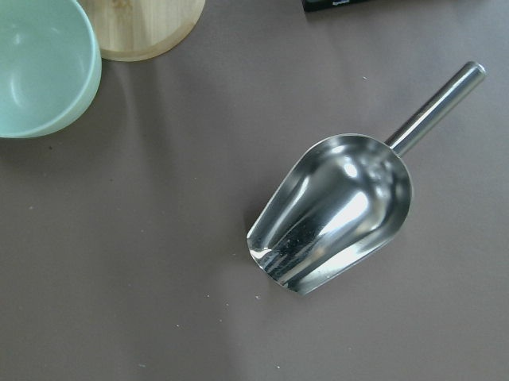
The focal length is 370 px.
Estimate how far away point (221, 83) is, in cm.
34.3
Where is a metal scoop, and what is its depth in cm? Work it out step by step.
Location: (339, 205)
Endpoints: (331, 137), (410, 198)
Size in the image = sqrt((410 - 331)**2 + (198 - 137)**2) = 100 px
True size ~ 7.8 cm
Distance from the camera = focal length * true size / size in the image = 370 * 7.8 / 100 = 28.9 cm
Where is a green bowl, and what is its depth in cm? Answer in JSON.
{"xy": [50, 57], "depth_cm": 34.0}
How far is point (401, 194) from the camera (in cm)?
29.2
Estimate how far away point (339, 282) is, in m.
0.33
